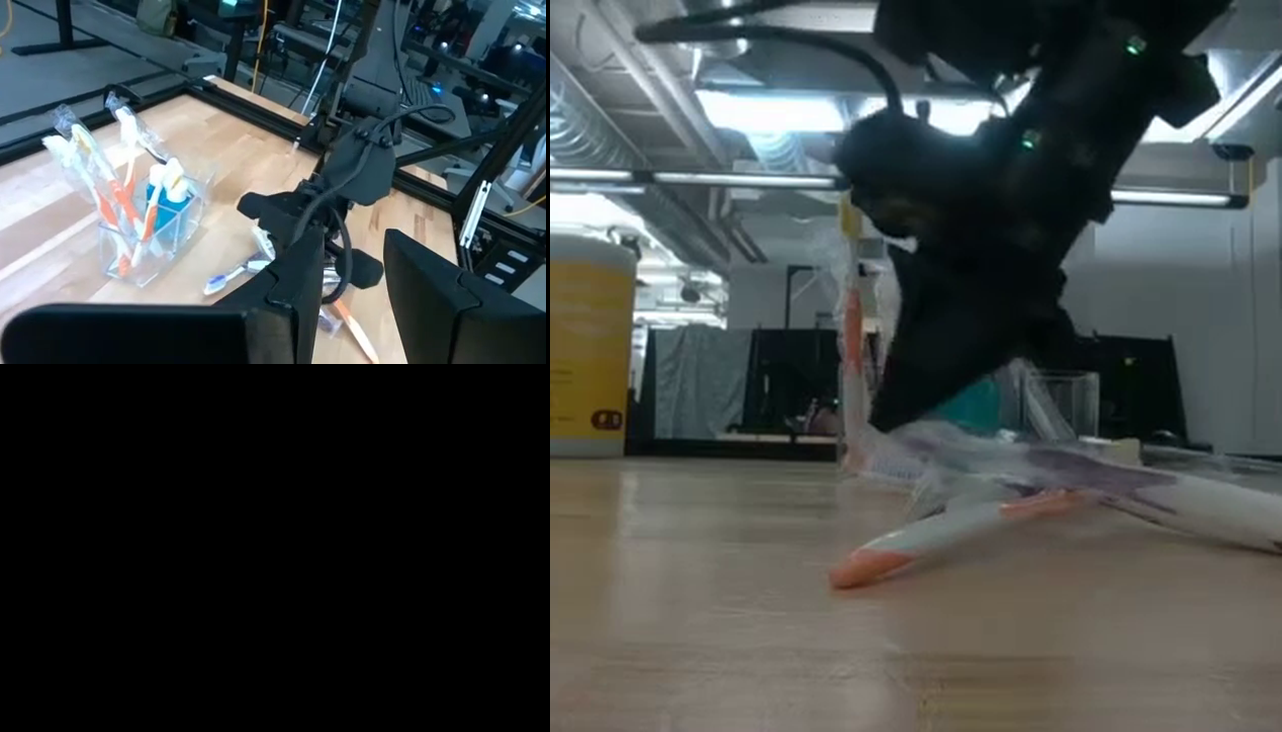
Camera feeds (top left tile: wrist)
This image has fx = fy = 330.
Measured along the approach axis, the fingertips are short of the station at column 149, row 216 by 21.0 centimetres.
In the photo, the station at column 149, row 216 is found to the left of the gripper.
